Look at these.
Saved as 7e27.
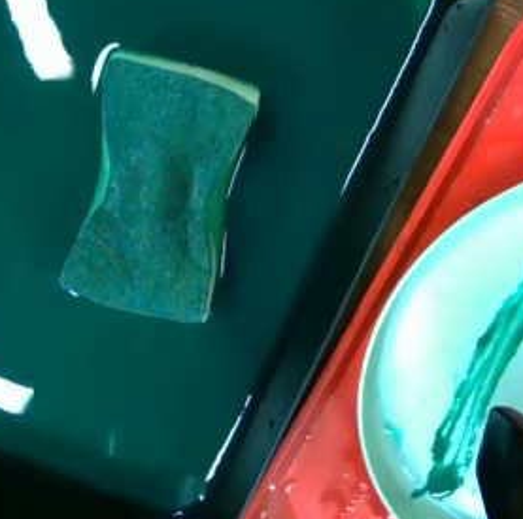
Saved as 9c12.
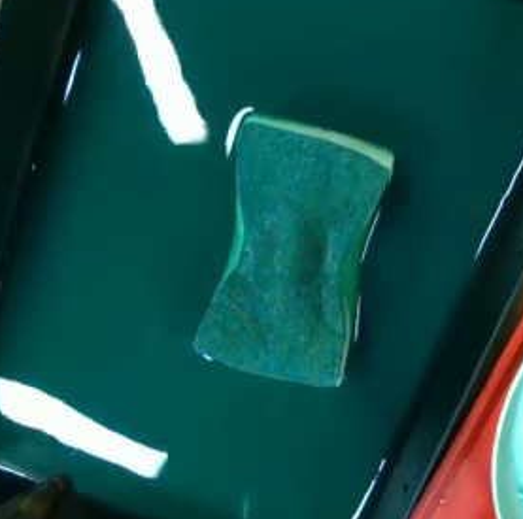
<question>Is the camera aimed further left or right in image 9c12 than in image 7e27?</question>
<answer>left</answer>
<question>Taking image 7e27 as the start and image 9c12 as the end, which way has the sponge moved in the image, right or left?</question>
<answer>right</answer>
